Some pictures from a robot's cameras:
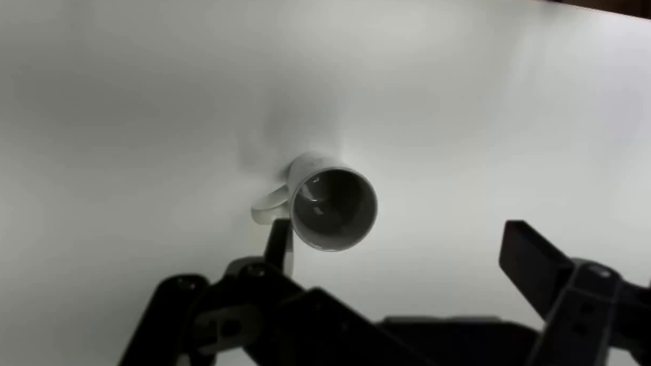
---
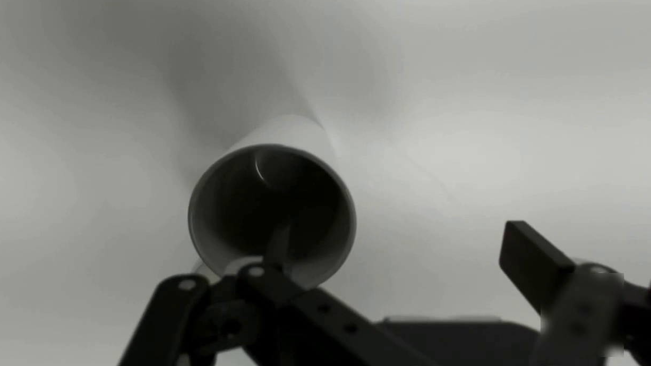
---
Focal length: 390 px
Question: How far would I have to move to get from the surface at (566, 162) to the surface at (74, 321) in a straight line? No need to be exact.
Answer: 455 millimetres.

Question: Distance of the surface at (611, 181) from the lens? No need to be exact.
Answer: 320 millimetres.

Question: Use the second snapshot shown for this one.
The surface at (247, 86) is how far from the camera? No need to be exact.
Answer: 293 millimetres.

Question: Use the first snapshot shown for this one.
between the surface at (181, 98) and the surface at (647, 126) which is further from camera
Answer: The surface at (647, 126).

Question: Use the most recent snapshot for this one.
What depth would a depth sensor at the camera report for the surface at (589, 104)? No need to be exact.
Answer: 299 millimetres.

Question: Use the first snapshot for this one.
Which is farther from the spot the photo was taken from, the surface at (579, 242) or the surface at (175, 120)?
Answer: The surface at (579, 242).

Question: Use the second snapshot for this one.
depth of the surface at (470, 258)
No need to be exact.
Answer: 340 millimetres.

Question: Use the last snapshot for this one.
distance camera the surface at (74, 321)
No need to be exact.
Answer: 362 millimetres.

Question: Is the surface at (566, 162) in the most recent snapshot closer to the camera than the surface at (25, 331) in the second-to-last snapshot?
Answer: Yep.

